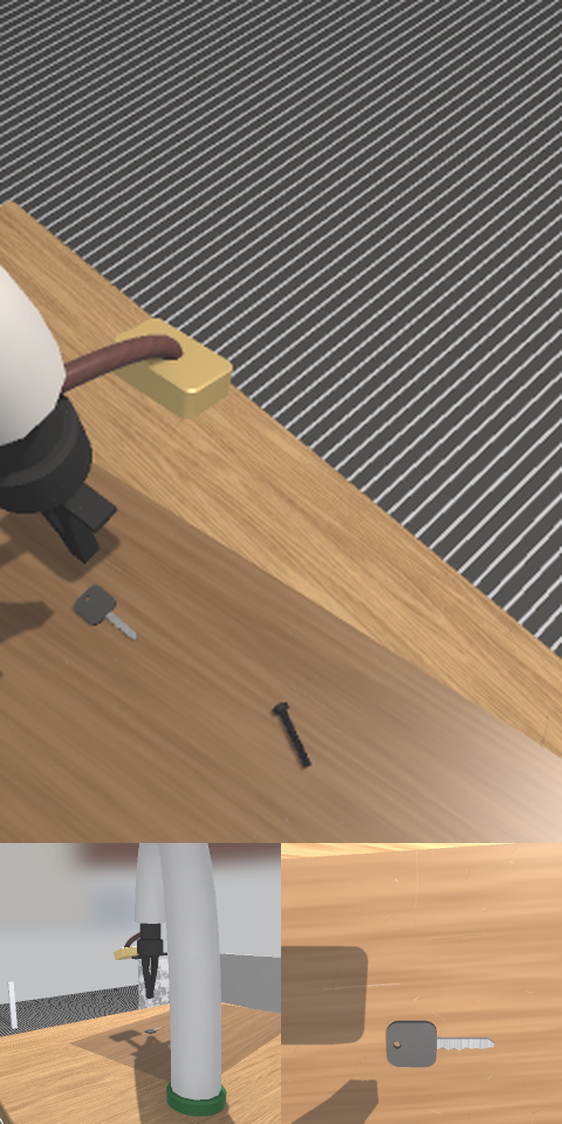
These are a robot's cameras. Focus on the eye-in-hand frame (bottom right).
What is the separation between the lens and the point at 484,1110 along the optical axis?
213 mm

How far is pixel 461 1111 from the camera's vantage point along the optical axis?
21.4 centimetres

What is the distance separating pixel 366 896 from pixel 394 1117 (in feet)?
0.388

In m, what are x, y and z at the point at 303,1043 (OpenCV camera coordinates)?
(-0.059, 0.030, 0.204)

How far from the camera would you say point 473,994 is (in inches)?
7.56

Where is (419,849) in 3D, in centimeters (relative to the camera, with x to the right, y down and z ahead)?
(-0.1, -5.8, 17.2)

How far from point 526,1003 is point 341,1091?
107 mm

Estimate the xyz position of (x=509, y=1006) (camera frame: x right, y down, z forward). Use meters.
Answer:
(0.044, 0.012, 0.193)

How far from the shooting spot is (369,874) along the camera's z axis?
0.176m

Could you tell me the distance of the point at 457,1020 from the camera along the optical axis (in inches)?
7.75

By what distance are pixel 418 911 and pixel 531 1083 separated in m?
0.108

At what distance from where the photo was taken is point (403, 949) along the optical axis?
7.34 inches

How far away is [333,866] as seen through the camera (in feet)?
0.578

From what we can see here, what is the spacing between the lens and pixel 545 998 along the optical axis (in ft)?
0.628

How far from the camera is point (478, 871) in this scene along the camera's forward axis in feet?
0.570
